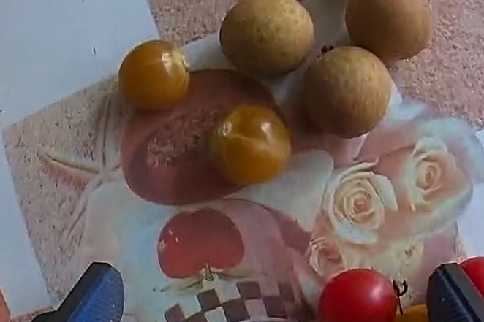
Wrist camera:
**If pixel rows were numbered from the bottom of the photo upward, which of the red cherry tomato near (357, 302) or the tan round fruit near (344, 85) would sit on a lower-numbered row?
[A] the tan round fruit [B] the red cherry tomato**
[B]

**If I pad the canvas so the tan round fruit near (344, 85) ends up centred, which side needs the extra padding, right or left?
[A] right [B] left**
[A]

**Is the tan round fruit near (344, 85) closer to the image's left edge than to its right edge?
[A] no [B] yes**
[A]

